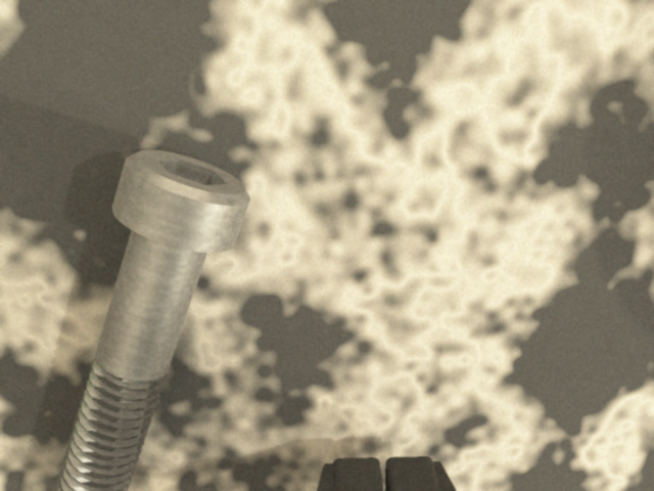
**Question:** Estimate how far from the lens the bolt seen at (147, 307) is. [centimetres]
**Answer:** Maybe 9.1 cm.

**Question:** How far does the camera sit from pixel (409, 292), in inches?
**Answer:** Its depth is about 4.3 in.

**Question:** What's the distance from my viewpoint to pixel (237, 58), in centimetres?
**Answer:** Approximately 9.5 cm.

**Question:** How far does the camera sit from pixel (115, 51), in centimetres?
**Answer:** Approximately 9.3 cm.

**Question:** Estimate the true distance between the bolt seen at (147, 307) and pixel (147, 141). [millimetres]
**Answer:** Best guess: 26 mm.

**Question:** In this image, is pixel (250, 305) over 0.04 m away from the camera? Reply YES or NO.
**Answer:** YES

